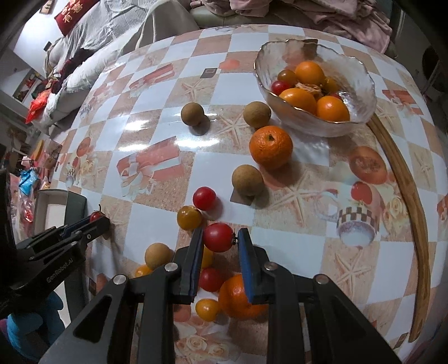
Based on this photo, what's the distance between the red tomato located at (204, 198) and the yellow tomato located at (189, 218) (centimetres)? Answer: 2.1 centimetres
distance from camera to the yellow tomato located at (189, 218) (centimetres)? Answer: 13.9 centimetres
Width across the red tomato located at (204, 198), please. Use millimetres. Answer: 20 millimetres
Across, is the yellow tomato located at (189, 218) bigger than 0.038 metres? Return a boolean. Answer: false
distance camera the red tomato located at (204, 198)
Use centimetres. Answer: 14.1 centimetres
